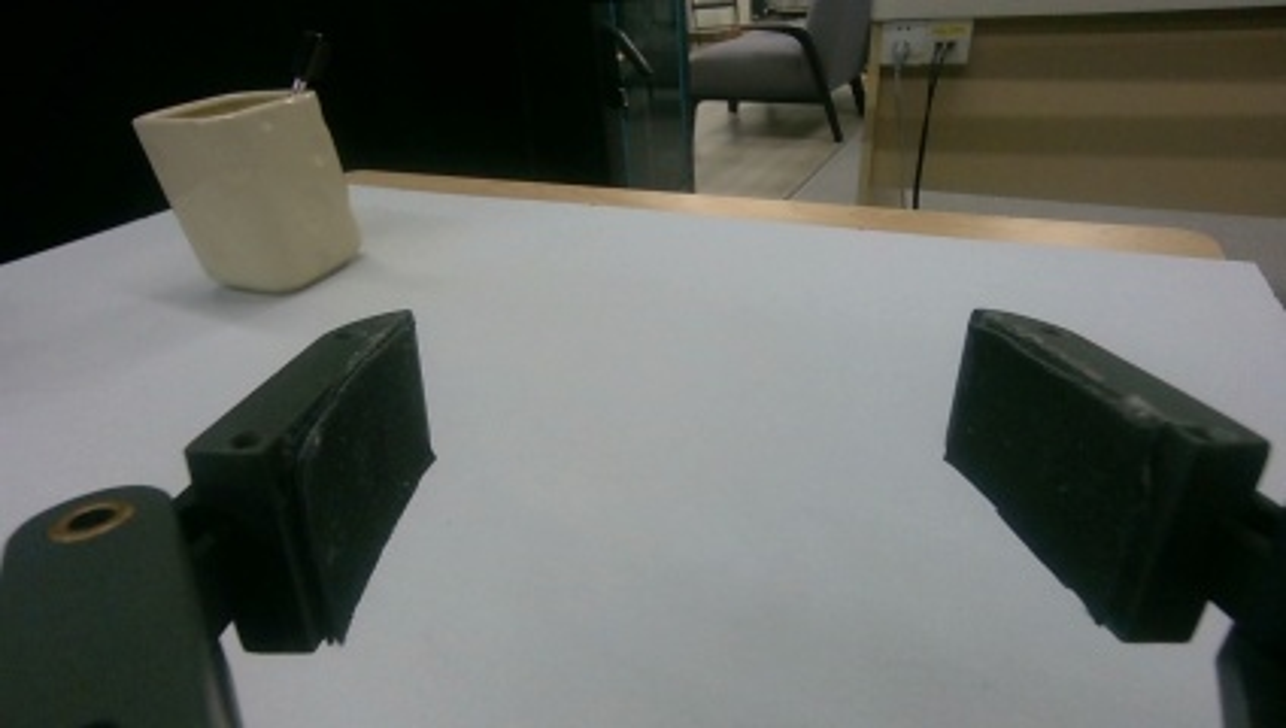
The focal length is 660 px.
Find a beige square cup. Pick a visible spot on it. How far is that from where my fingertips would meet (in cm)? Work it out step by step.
Where the fingertips would meet: at (694, 402), depth: about 11.2 cm
Beige square cup: at (238, 147), depth: about 36.4 cm
Ahead = object depth - fingertip depth = 36.4 - 11.2 = 25.2 cm
Right of the fingertips: about -23.3 cm
Down from the fingertips: about -12.7 cm
Distance = sqrt(ahead^2 + right^2 + down^2) = sqrt(25.2^2 + (-23.3)^2 + (-12.7)^2) = 36.6 cm
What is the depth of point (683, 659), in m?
0.18
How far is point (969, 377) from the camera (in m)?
0.10
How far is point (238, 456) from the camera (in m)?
0.06
